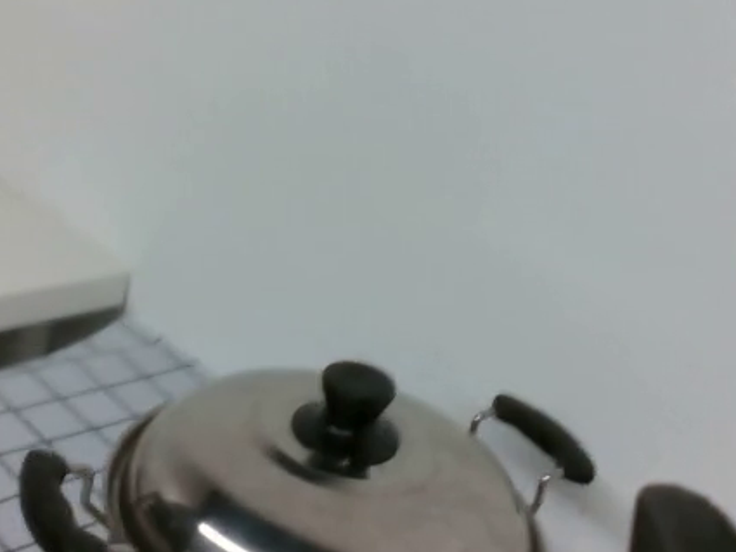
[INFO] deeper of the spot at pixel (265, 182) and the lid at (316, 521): the spot at pixel (265, 182)
